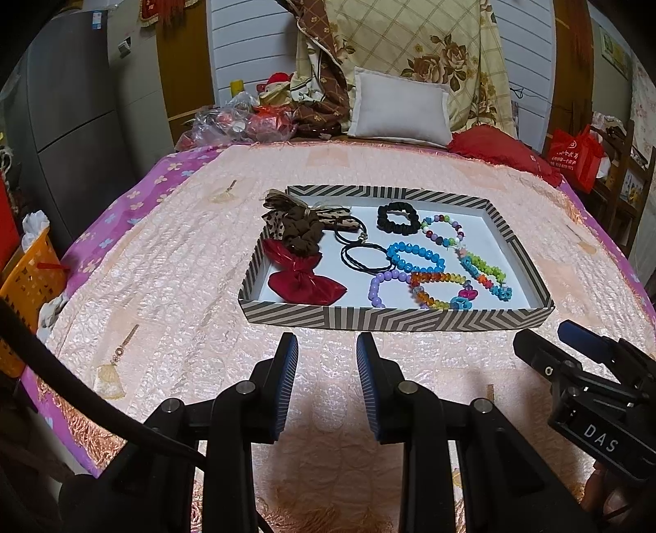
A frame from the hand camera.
**The spot at pixel [265, 282] further away than the spot at pixel [126, 177]? (yes/no)**
no

**How far is the spot at pixel [299, 410] from where the picture was taken, in centimetres?**
It's about 17.9 centimeters away.

**closer one? the spot at pixel [194, 137] / the spot at pixel [215, 183]**
The spot at pixel [215, 183] is the nearer one.

